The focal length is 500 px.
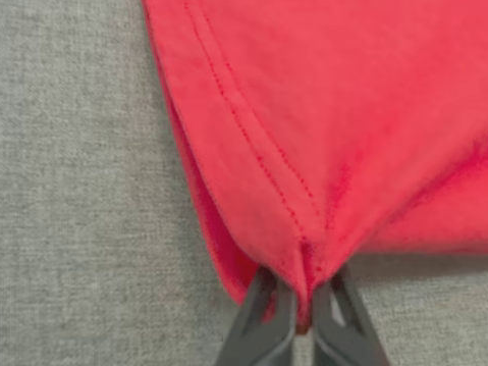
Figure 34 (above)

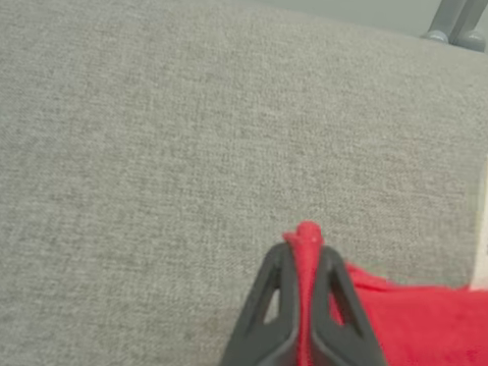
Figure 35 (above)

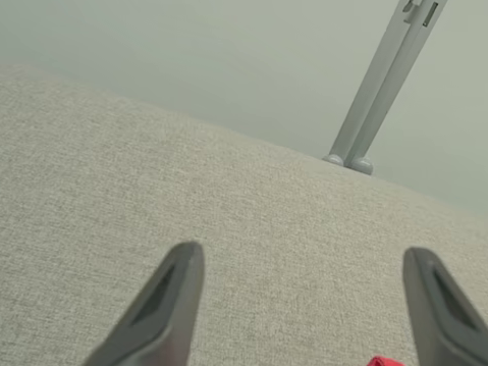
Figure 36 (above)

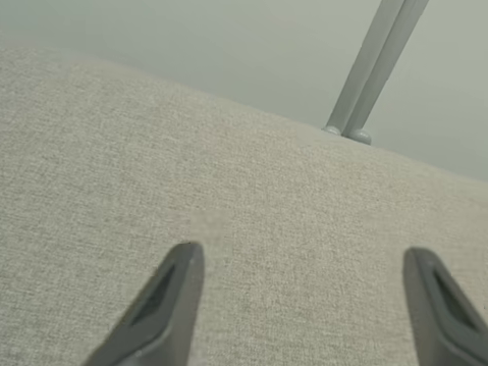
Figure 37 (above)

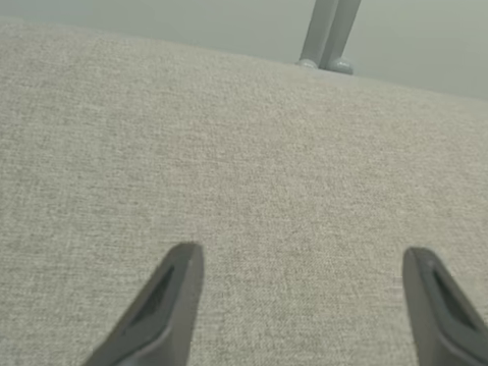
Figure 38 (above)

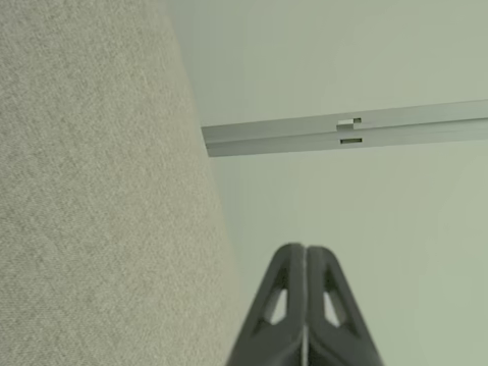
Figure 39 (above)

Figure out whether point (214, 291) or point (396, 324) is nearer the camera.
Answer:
Point (214, 291)
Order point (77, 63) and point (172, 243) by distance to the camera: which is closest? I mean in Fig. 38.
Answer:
Point (172, 243)
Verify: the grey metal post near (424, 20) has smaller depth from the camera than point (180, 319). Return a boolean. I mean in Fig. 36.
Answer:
False
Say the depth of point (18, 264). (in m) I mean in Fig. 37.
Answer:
~0.213 meters
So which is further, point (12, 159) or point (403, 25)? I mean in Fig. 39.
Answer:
Point (403, 25)
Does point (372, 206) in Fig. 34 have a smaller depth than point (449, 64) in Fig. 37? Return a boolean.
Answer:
True
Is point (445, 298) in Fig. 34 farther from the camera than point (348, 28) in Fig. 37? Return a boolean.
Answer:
False
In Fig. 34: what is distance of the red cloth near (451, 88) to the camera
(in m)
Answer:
~0.177 meters
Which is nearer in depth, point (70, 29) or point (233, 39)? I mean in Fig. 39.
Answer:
Point (70, 29)
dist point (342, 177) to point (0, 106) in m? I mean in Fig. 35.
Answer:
~0.113 meters
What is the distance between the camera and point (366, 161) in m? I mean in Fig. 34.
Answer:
~0.149 meters
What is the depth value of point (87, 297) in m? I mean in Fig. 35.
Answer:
~0.122 meters
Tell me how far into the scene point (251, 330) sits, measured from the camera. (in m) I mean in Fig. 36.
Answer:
~0.241 meters
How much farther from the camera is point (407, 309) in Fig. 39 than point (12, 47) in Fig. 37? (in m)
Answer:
0.559 meters
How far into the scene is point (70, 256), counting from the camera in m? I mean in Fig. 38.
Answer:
~0.171 meters
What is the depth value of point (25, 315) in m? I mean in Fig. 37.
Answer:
~0.195 meters
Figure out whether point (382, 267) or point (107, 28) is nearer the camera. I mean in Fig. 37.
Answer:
Point (382, 267)
